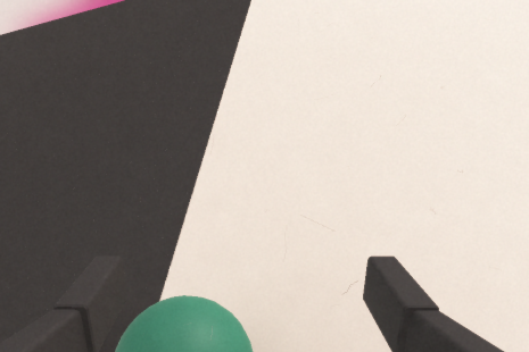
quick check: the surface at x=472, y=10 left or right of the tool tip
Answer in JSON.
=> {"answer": "right"}
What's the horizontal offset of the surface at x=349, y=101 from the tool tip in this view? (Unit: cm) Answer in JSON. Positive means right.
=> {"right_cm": 8.6}
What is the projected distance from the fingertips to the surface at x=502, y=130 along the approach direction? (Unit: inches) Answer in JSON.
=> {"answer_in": 4.8}
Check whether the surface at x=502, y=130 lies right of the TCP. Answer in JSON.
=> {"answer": true}
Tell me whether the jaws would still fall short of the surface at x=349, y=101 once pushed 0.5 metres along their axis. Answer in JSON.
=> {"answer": false}
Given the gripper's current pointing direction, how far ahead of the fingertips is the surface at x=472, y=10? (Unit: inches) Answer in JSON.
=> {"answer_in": 10.9}
